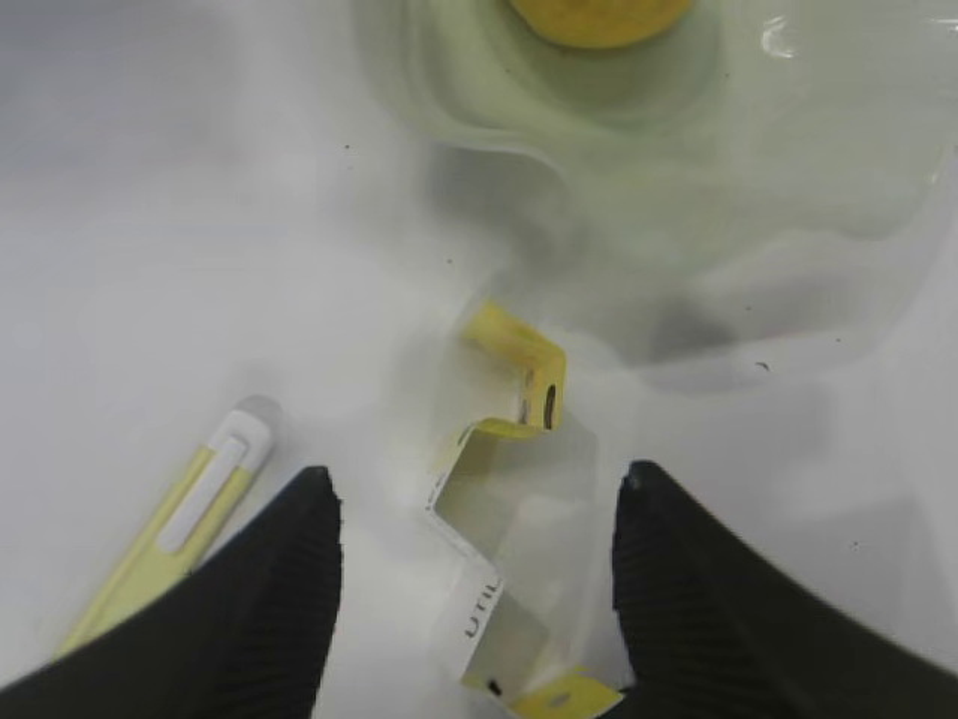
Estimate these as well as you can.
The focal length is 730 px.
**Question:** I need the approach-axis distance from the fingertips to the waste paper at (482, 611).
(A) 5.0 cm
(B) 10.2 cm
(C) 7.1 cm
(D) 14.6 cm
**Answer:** A

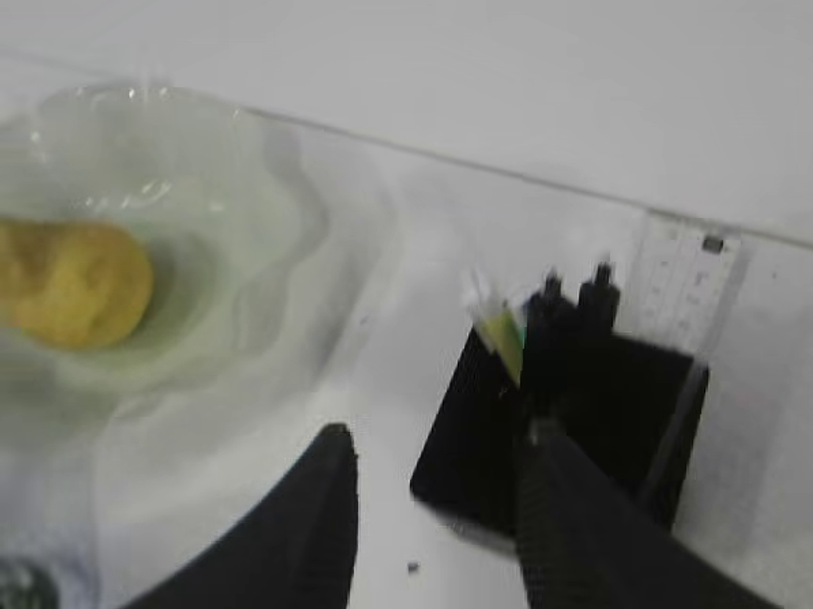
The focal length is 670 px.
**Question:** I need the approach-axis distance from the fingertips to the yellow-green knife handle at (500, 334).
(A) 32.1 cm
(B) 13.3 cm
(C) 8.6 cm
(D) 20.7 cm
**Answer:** C

